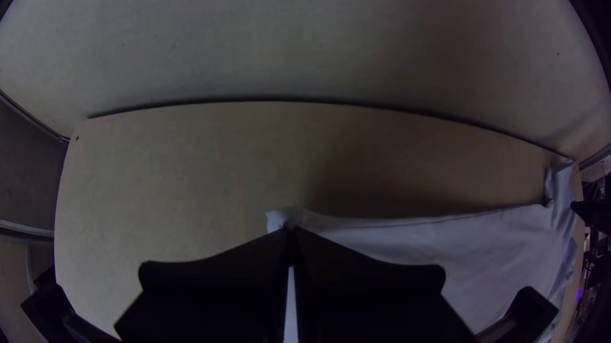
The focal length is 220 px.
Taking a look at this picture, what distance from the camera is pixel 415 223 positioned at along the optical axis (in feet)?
0.53

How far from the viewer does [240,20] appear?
0.13 m

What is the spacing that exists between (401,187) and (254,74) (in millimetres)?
166

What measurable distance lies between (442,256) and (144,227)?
270mm

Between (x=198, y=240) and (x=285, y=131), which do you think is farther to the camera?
(x=285, y=131)

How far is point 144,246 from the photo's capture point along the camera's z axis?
156 mm

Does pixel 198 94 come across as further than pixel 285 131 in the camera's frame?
Yes

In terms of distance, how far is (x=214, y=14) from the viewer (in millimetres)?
120

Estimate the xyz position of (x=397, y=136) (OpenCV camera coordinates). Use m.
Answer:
(0.099, -0.035, 0.188)

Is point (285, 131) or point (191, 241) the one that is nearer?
point (191, 241)

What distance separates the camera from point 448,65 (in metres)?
0.14

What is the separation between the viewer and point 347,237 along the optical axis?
0.15 metres

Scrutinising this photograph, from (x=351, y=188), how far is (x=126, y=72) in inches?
9.75

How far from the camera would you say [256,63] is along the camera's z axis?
172mm

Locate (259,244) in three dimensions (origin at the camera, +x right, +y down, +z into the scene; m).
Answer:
(-0.011, 0.025, 0.075)

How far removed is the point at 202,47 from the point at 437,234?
0.849 feet

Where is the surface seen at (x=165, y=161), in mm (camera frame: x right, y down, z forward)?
(-116, -12, 179)

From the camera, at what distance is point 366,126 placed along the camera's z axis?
0.624 feet

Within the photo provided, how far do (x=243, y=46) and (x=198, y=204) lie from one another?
134 millimetres

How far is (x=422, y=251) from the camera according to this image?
157mm

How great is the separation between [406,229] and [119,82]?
1.051 feet
